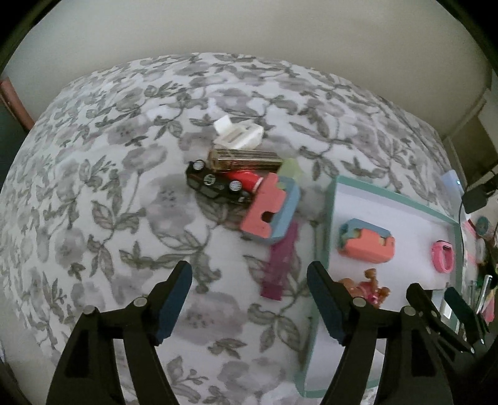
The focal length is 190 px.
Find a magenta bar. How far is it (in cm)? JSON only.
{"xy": [280, 265], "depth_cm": 17.6}
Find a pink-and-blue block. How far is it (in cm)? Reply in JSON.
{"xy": [271, 215], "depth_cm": 17.5}
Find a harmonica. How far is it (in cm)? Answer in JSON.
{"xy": [246, 157], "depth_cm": 18.4}
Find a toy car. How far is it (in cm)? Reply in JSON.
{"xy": [218, 184], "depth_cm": 17.7}
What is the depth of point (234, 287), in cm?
17.4
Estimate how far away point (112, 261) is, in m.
0.17
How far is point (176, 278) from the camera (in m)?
0.09
